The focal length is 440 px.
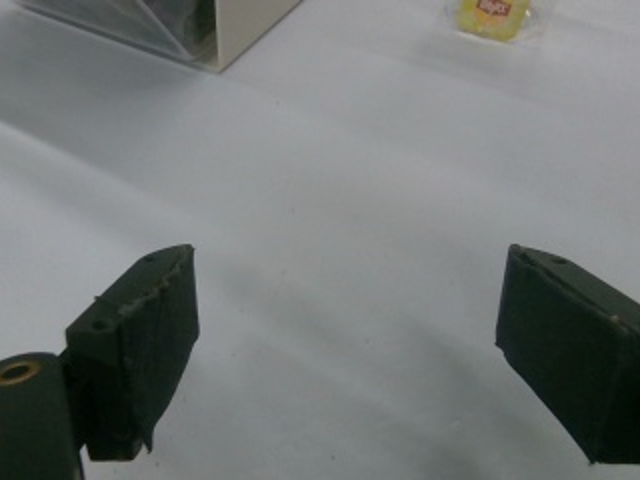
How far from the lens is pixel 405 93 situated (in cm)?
18.4

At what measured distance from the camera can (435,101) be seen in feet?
0.595

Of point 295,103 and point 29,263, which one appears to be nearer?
point 29,263

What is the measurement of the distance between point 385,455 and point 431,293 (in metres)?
0.048

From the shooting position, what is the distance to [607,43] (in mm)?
205

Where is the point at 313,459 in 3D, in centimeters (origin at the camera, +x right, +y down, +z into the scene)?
(-0.2, 5.5, 10.8)

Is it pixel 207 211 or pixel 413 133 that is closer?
pixel 207 211

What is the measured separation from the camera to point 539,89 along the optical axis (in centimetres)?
18.6

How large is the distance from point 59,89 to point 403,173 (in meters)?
0.151

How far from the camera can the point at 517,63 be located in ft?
0.642

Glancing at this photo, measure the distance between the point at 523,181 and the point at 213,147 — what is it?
0.115m

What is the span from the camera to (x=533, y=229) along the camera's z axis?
5.80 inches

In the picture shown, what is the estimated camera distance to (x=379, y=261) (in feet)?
0.458

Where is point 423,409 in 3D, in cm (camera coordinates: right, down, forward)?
(2.7, 4.5, 11.5)

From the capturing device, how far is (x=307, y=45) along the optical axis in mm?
202

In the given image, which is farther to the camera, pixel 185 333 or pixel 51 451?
pixel 185 333

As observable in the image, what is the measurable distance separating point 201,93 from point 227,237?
0.247ft

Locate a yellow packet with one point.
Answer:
[489,13]
